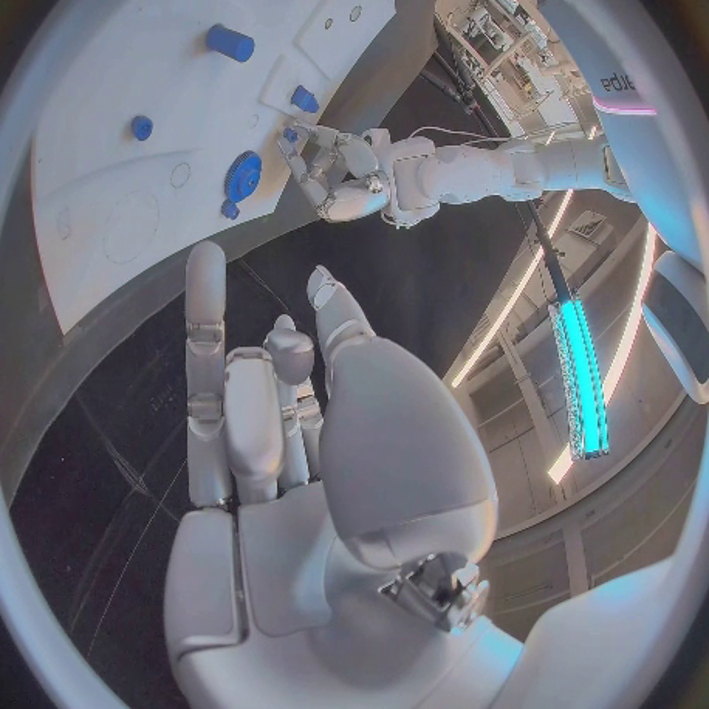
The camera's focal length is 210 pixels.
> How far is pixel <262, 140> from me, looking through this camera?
21 centimeters
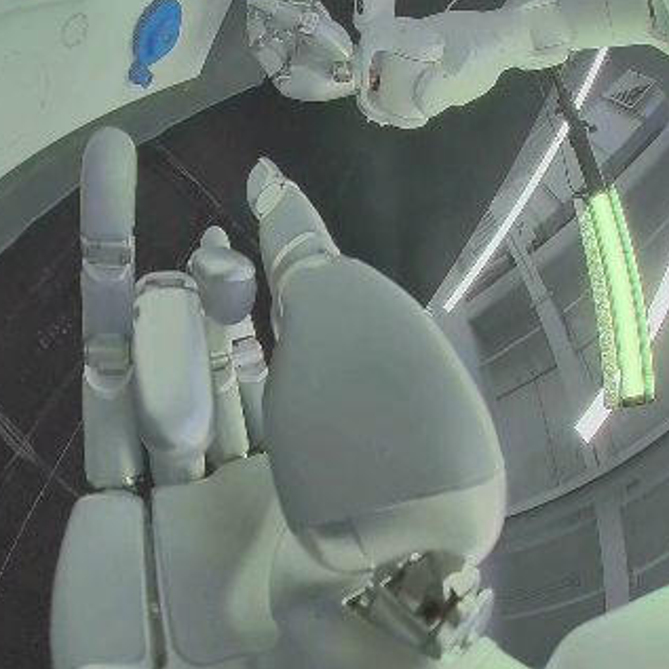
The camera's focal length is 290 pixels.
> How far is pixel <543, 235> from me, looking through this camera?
294 centimeters
